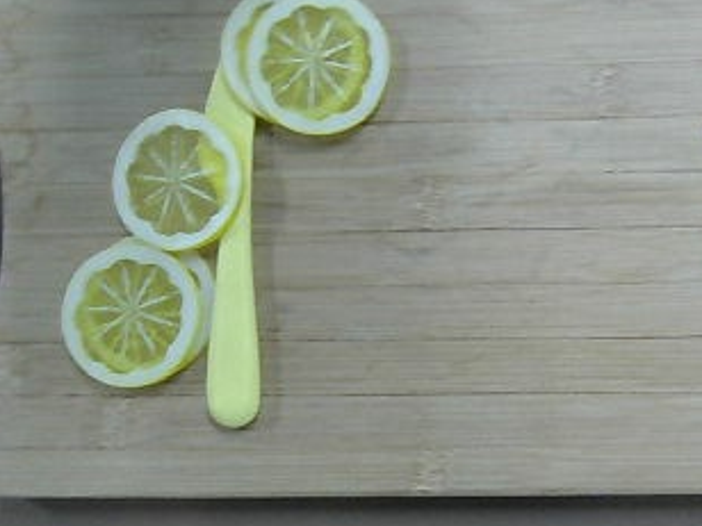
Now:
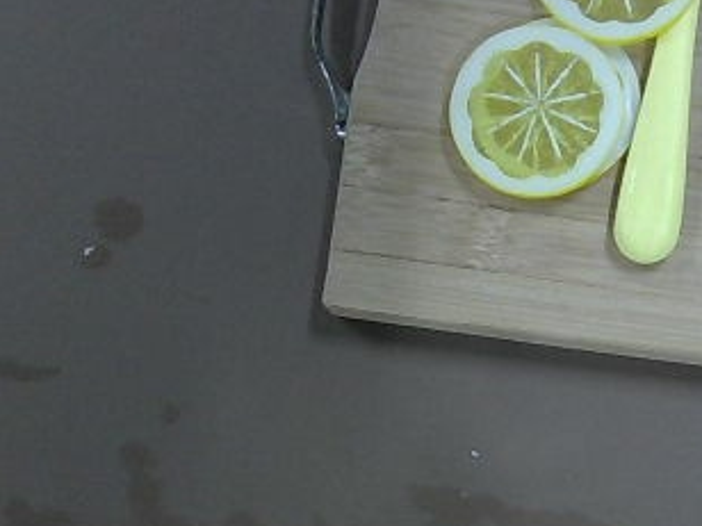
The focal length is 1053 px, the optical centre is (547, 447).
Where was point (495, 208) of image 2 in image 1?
[116, 396]
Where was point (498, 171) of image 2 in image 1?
[106, 370]
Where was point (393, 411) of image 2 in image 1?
out of view
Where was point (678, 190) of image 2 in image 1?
[251, 364]
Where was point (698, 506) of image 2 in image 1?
out of view
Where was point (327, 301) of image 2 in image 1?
out of view
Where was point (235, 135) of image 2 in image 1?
out of view
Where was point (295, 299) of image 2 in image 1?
out of view
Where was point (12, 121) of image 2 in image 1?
out of view
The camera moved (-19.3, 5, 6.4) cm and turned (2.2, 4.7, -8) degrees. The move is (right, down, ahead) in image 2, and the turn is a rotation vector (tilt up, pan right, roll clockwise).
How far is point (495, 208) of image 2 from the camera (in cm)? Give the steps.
Same point in image 1: (116, 396)
Lens distortion: small
Without the rotation = (116, 396) rotated by (-2.2, -4.7, 8) degrees = (22, 367)
Parallax in x = 22 - 495 = -473 px
Pixels from centre = 22 - 547 = -525 px
Depth = (focal length * move right - pixels from centre * move ahead) / parallax = (1053 * (-19.3) - (-525) * 6.4) / (-473) = (-20322.9 - (-3360)) / (-473) = -16962.9 / (-473) = 35.9 cm
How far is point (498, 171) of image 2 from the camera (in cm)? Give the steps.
Same point in image 1: (106, 370)
Lens distortion: small
Without the rotation = (106, 370) rotated by (-2.2, -4.7, 8) degrees = (16, 339)
Parallax in x = 16 - 498 = -482 px
Pixels from centre = 16 - 547 = -531 px
Depth = (focal length * move right - pixels from centre * move ahead) / parallax = (1053 * (-19.3) - (-531) * 6.4) / (-482) = (-20322.9 - (-3398.4)) / (-482) = -16924.5 / (-482) = 35.1 cm
